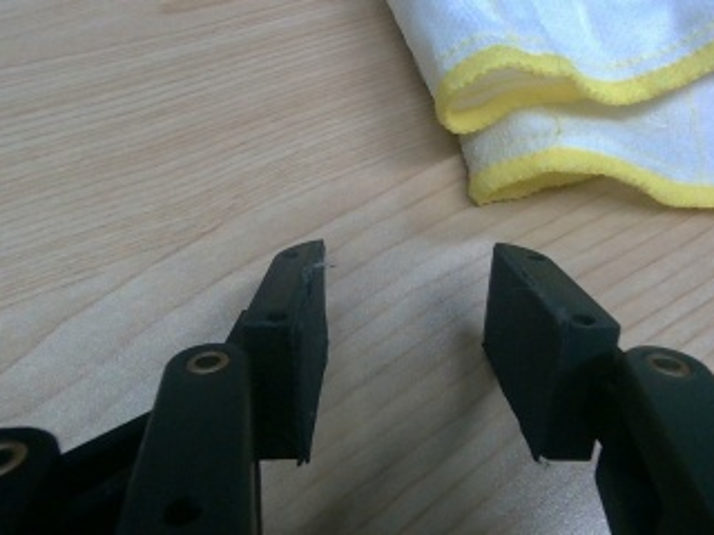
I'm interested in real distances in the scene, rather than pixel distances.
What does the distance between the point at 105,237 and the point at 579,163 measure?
0.382ft

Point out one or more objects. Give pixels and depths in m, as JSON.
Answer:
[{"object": "cloth", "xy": [648, 101], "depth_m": 0.122}, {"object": "wooden table", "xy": [92, 168], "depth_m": 0.132}]

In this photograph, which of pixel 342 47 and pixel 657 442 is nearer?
pixel 657 442

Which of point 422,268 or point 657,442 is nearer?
point 657,442

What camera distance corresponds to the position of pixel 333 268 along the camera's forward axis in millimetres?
118

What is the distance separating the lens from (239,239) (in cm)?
12.2

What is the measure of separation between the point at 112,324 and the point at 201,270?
0.075 ft

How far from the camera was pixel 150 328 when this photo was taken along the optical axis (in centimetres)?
11.0

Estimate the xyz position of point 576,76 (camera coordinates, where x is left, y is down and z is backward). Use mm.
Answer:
(-50, -44, -109)

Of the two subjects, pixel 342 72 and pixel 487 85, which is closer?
pixel 487 85

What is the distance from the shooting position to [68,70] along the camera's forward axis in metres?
0.150

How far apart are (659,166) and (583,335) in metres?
0.078

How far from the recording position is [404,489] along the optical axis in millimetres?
95

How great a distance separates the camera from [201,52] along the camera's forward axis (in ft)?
0.510

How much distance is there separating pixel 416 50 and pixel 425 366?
80 mm

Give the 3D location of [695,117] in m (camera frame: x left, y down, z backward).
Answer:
(-0.091, -0.041, -0.128)

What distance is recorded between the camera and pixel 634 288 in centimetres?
11.7

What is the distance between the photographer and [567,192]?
0.131 meters
